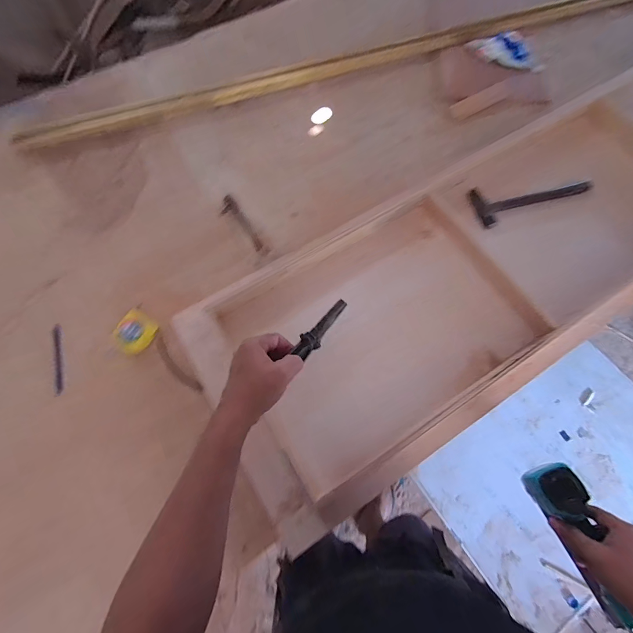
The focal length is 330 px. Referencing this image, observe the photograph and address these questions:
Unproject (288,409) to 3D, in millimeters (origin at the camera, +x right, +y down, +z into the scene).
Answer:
(-62, 206, 755)

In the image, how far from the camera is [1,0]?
1742 millimetres

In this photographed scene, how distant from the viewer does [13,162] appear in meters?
0.762

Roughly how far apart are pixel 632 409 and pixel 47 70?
3.456 m

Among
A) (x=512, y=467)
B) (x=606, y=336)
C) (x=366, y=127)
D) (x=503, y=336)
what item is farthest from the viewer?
(x=606, y=336)

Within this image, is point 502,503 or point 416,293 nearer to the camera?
point 416,293

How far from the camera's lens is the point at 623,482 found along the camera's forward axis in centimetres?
124.8

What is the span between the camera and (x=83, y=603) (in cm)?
51.9

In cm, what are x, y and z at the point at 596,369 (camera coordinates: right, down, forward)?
(117.3, 22.1, 139.9)

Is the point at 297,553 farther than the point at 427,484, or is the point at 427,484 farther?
the point at 427,484

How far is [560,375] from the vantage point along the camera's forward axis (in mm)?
1370

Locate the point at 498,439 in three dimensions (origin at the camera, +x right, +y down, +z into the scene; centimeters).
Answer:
(71.2, 47.8, 131.3)

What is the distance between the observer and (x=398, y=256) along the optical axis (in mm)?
715

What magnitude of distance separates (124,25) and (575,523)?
9.574 feet

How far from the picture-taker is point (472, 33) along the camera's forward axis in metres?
0.805

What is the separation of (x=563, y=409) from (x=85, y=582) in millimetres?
1568

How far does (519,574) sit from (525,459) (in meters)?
0.371

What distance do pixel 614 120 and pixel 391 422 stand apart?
84.9cm

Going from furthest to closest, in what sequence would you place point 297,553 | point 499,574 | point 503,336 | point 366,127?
point 499,574 → point 366,127 → point 503,336 → point 297,553

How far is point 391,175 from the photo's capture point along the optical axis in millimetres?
800

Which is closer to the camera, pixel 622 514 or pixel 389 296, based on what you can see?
pixel 389 296

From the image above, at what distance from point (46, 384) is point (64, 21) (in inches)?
92.95

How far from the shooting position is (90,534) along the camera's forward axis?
0.548 m
